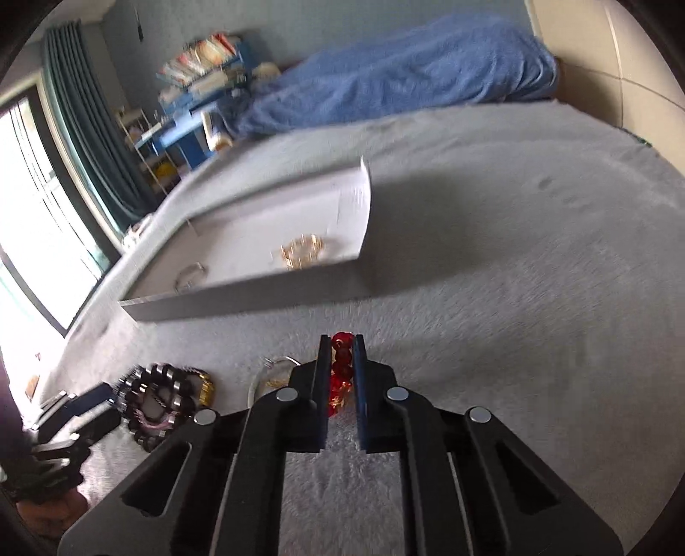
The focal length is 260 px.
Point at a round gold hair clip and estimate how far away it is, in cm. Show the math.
Position in the image: (303, 252)
Opposite edges: (284, 261), (323, 241)
Size in the image = √((323 − 284)² + (261 − 241)²) = 44 px
True size ≈ 4.0 cm
Distance from the camera = focal length × true size / size in the image = 260 × 4.0 / 44 = 23.6 cm
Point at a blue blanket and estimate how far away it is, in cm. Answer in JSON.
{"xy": [450, 70], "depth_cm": 60.1}
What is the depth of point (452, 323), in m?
0.15
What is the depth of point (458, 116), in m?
0.51
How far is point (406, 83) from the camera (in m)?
0.67
